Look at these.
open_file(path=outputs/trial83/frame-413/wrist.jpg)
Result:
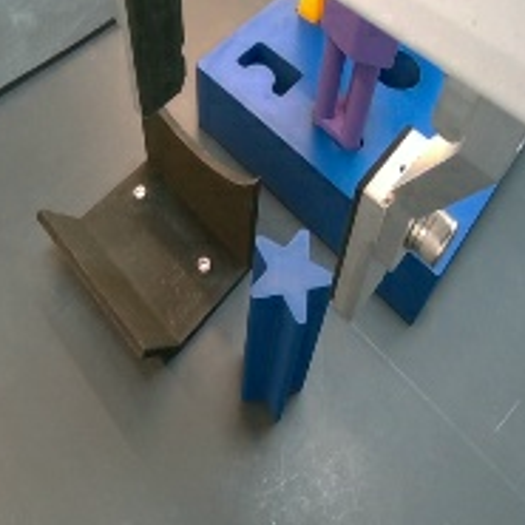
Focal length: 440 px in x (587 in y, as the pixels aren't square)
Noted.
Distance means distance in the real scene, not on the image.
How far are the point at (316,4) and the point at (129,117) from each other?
Straight line: 7.4 inches.
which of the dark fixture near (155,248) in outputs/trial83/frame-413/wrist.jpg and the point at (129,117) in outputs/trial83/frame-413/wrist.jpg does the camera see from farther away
It would be the point at (129,117) in outputs/trial83/frame-413/wrist.jpg.
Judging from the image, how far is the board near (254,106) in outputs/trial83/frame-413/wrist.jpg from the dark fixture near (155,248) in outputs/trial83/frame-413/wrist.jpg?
My estimate is 4.5 inches.
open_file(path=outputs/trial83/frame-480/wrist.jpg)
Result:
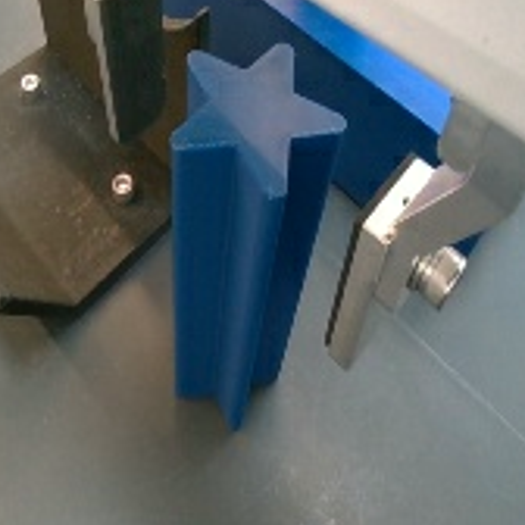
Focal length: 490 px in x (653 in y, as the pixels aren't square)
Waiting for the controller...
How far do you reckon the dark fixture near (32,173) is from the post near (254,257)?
Estimated: 5.9 inches.
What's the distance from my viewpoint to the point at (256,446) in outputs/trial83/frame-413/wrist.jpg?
About 11.2 inches.
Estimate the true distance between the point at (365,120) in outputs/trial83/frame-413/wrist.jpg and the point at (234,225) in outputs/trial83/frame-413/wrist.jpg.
Estimated: 4.3 inches.
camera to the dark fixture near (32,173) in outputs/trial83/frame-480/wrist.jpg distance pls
Around 8.9 inches.
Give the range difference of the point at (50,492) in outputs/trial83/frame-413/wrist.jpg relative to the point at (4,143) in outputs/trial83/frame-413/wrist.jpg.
-4.7 inches.
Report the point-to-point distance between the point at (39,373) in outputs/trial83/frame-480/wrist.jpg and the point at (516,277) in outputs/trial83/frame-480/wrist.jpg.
I get 8.7 inches.
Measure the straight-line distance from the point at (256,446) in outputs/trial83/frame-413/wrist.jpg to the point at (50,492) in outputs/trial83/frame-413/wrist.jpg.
About 5.1 inches, straight-line.
